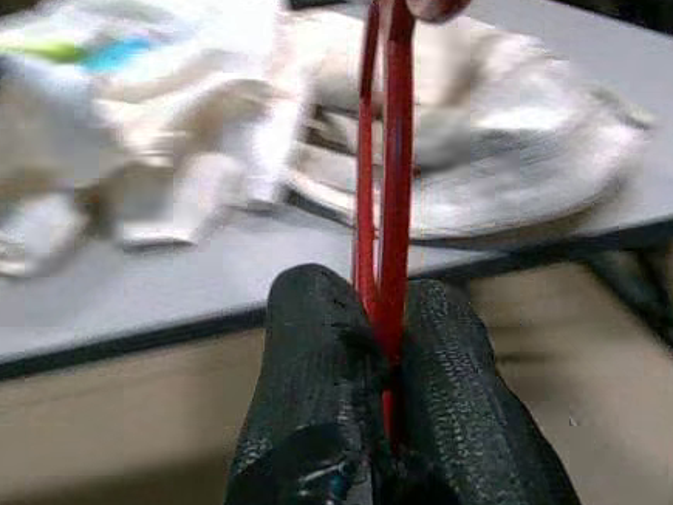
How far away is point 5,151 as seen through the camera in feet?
1.081

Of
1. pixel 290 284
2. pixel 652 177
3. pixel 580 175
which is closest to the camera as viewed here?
pixel 290 284

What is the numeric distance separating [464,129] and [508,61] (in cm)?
4.0

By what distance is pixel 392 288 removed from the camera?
7.5cm

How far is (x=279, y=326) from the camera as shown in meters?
0.075

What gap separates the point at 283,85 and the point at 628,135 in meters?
0.220

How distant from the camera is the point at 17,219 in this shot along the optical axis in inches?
14.57

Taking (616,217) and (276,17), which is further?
(276,17)

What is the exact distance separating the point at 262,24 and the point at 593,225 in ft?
1.028

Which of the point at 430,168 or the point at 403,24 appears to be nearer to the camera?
the point at 403,24

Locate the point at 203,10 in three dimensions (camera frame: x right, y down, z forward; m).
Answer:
(-0.107, -0.192, 0.493)

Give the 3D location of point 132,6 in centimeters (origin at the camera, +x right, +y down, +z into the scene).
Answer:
(-16.1, -19.2, 48.7)

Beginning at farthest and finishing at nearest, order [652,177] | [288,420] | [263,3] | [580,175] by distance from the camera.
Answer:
1. [263,3]
2. [652,177]
3. [580,175]
4. [288,420]

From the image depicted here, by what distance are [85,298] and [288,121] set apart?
0.164 metres

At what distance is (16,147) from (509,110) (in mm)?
255

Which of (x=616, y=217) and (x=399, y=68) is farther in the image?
(x=616, y=217)

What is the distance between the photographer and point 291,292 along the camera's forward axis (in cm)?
8.0

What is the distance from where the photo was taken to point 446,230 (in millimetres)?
325

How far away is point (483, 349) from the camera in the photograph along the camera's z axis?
7.4cm

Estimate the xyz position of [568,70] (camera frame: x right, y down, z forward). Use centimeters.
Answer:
(11.5, -9.1, 31.7)

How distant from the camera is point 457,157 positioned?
32.2 cm

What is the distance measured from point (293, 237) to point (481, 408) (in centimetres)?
29.8

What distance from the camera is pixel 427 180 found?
1.130 feet
